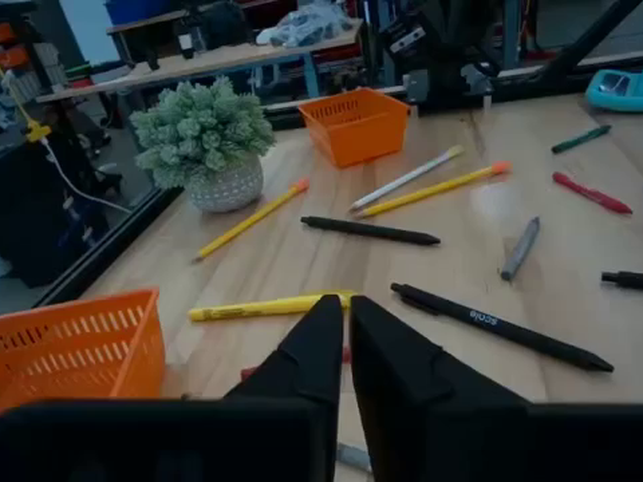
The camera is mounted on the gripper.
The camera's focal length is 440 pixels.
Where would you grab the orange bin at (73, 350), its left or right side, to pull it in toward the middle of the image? right
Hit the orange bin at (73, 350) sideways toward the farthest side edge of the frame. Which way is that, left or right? right
